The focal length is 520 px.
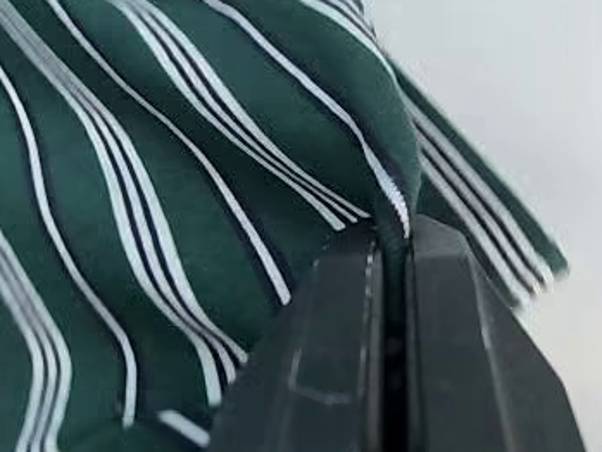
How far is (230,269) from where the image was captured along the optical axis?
0.12 m

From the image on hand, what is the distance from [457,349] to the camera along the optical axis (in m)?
0.06

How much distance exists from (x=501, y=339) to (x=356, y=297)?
0.02m

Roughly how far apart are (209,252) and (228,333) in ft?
0.06

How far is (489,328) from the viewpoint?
2.35 inches

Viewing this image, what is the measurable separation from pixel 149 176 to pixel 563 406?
10.6cm

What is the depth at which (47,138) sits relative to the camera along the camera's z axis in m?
0.15

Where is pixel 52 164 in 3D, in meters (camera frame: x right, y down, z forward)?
(-0.065, -0.016, 0.150)

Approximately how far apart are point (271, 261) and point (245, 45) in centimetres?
5.1

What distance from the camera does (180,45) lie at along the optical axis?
0.13m

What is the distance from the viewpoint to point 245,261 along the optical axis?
115 mm

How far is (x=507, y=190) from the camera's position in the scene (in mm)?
111

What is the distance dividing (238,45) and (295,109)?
0.03 metres

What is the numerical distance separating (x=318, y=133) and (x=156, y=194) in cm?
4.4

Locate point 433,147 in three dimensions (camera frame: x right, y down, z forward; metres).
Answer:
(0.030, -0.018, 0.114)

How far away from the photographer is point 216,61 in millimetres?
126

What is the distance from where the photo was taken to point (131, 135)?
5.44 inches

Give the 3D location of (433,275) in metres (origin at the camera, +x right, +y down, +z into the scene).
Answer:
(0.017, 0.006, 0.066)
